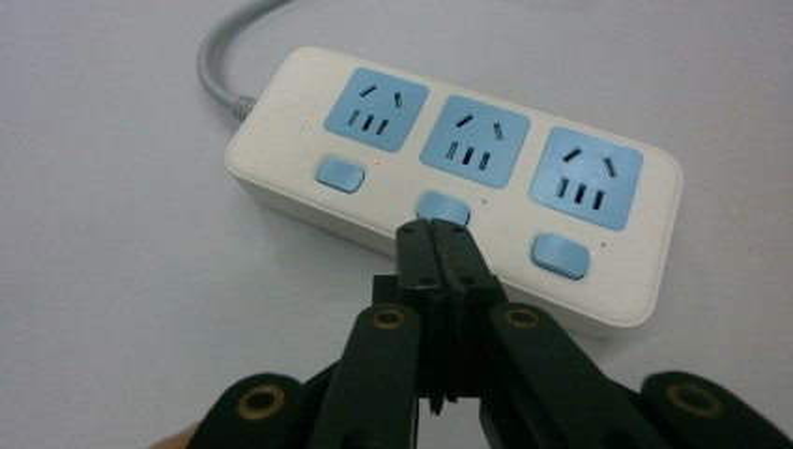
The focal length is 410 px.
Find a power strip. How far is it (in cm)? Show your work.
Position in the image: (371, 146)
Edges: (243, 124), (665, 254)
Span in pixels = √((665 − 243)² + (254 − 124)²) = 442 px
True span ≈ 16.5 cm
Distance = focal length × true span / span in pixels = 410 × 16.5 / 442 = 15.3 cm
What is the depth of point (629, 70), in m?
0.20
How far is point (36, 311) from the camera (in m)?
0.18
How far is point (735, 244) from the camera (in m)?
0.16
